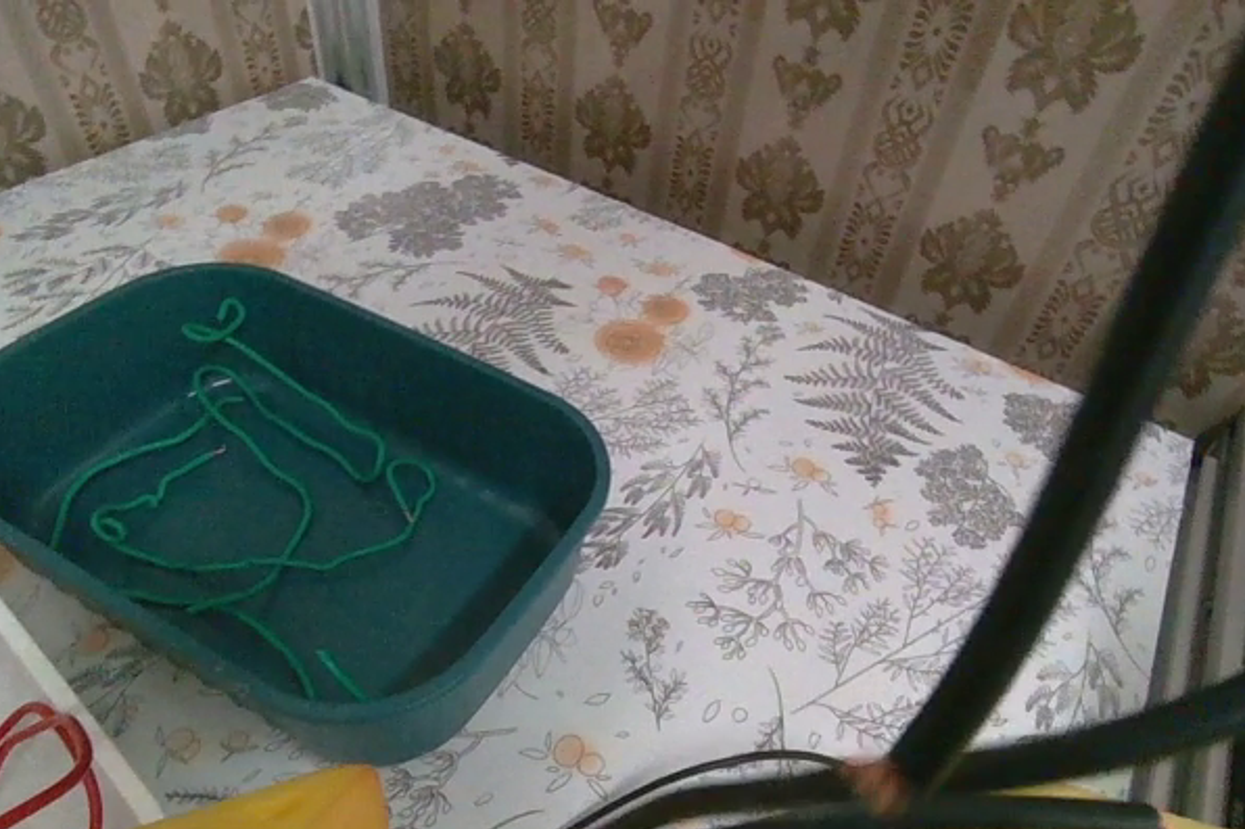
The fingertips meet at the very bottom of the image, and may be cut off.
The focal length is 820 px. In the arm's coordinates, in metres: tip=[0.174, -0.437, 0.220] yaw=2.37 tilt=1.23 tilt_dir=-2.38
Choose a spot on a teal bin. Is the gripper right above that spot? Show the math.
Teal bin: pixel (425, 621)
Going straight down, the gripper lands: below the picture
Gap right in the picture: about -0.067 m
Gap up in the picture: about 0.158 m
Picture right, in the arm's axes = (cos(yaw), sin(yaw)) = (cos(2.37), sin(2.37)) = (-0.717, 0.697)
Picture up, in the arm's axes = (-sin(yaw), cos(yaw)) = (-0.697, -0.717)
Move = gap right * picture right + gap up * picture up = -0.067 * (-0.717, 0.697) + 0.158 * (-0.697, -0.717) = (-0.062, -0.160) m
New position = tip + move = (0.174, -0.437) + (-0.062, -0.160) = (0.112, -0.597) m
Distance to move = sqrt((-0.062)^2 + (-0.160)^2) = 0.172 m
Lined up (within 0.02 m)? 0.172 >= 0.02, so no
